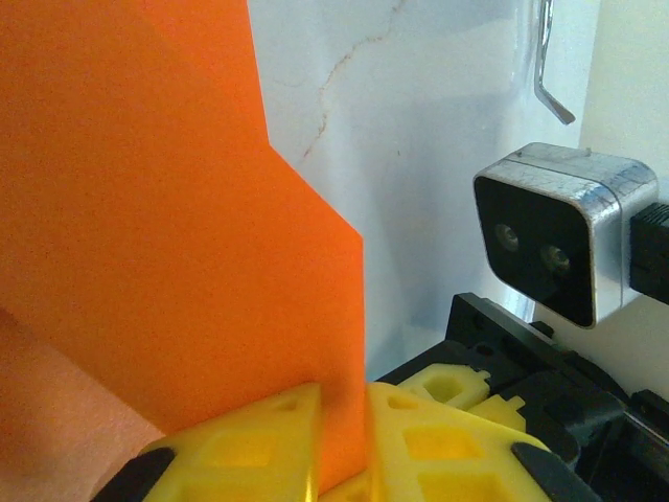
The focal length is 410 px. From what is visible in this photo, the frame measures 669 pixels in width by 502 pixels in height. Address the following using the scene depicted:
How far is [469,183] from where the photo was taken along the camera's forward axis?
20.9cm

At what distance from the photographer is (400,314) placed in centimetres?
16.5

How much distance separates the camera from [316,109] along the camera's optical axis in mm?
105

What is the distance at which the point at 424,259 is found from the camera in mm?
177

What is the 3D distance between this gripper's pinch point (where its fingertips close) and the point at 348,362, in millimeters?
10

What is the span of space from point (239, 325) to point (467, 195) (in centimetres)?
16.5

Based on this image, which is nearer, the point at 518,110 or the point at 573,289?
the point at 573,289

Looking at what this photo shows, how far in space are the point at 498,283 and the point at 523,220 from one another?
0.189 m

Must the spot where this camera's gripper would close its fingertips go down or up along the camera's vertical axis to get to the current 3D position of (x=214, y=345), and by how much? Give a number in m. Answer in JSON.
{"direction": "up", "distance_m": 0.018}

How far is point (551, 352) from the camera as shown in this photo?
0.444 feet

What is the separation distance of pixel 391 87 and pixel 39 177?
0.108 meters

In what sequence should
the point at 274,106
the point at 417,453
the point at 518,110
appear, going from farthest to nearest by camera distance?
the point at 518,110 → the point at 274,106 → the point at 417,453

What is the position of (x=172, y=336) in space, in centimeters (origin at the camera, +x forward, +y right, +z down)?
(6.8, -2.7, 1.4)

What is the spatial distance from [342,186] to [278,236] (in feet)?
0.148

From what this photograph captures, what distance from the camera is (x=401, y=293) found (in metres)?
0.163

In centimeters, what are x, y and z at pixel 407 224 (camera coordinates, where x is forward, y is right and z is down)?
(15.7, 2.8, -1.0)

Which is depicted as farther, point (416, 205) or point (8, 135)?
point (416, 205)

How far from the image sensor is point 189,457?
0.201ft

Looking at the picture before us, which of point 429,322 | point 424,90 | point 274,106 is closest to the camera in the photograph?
point 274,106

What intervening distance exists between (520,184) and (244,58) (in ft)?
0.252

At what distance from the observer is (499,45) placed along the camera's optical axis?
21.6cm

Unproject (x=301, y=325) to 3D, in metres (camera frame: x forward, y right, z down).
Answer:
(0.087, -0.007, 0.016)

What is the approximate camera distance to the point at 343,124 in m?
0.115

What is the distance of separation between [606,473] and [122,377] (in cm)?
13.7

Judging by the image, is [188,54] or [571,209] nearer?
[188,54]

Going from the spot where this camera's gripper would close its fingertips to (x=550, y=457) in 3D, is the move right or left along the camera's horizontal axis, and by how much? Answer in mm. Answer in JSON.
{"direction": "right", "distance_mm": 30}

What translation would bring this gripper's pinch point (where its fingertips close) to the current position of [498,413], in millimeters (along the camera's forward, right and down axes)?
(21, 44, 11)
